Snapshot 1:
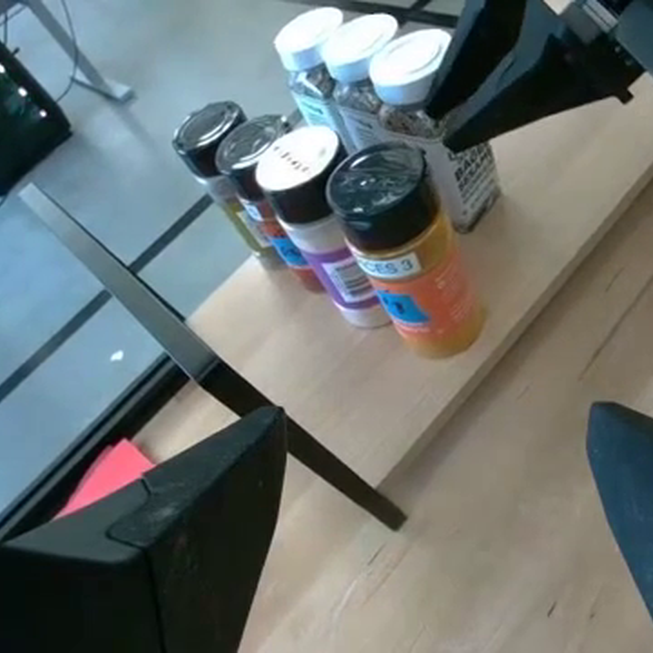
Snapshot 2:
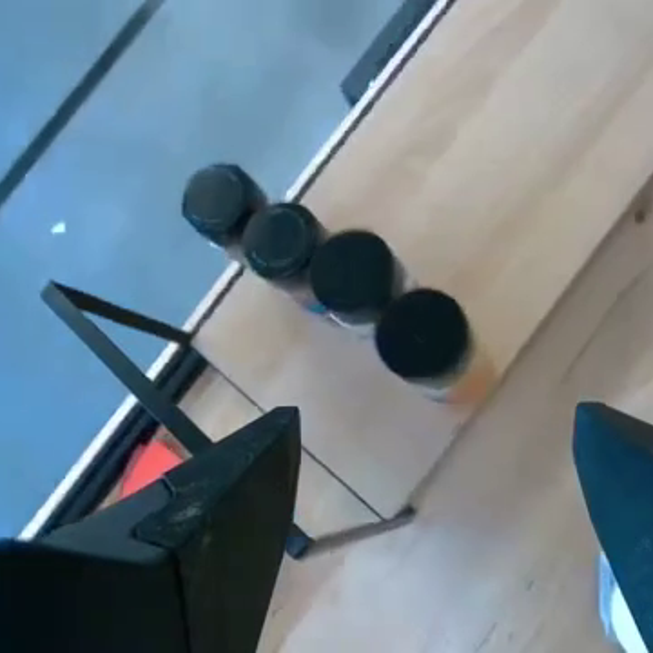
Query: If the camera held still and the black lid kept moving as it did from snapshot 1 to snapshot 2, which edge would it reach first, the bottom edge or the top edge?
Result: the bottom edge
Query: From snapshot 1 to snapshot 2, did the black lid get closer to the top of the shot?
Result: no
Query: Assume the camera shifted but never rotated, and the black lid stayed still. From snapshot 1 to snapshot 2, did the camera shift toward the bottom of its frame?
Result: no
